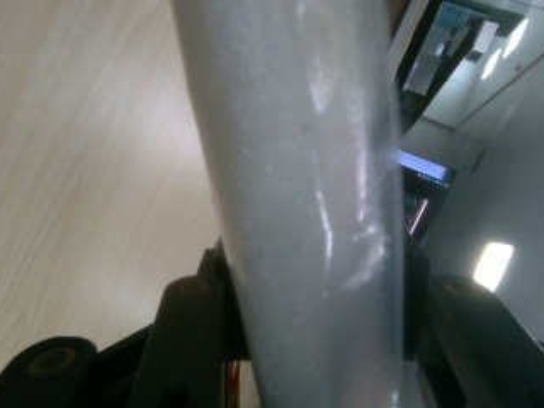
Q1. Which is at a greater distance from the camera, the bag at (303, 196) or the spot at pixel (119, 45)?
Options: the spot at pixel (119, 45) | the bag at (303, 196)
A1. the spot at pixel (119, 45)

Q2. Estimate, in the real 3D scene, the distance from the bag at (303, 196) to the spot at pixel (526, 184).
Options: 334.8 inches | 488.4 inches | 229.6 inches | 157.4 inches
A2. 157.4 inches

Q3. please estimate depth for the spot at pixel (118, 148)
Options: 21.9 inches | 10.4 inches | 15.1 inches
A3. 10.4 inches

